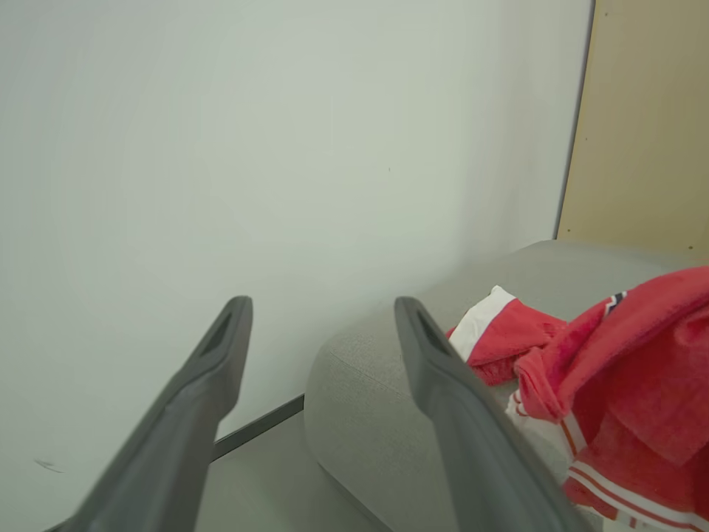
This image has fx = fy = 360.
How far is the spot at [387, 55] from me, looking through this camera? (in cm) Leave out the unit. 85.6
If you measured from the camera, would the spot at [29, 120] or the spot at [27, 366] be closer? spot at [29, 120]
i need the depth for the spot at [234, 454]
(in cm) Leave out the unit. 83.4
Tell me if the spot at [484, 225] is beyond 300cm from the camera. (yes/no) No
